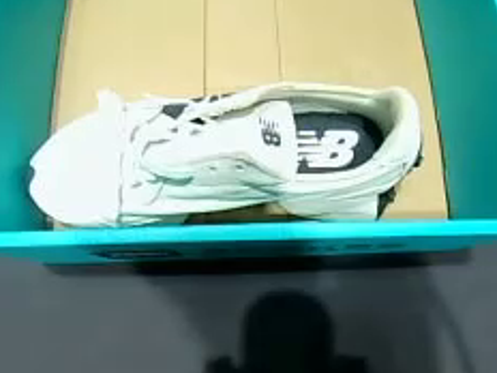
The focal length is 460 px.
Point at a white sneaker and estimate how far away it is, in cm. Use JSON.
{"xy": [320, 151], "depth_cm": 33.3}
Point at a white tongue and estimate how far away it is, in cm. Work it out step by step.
Position in the image: (258, 136)
Edges: (172, 140), (294, 140)
Size in pixels = 294 - 172 = 122 px
Actual size ≈ 7.9 cm
Depth = focal length × actual size / size in pixels = 460 × 7.9 / 122 = 29.8 cm
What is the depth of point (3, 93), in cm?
27.0
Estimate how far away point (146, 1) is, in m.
0.38
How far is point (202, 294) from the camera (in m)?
0.36
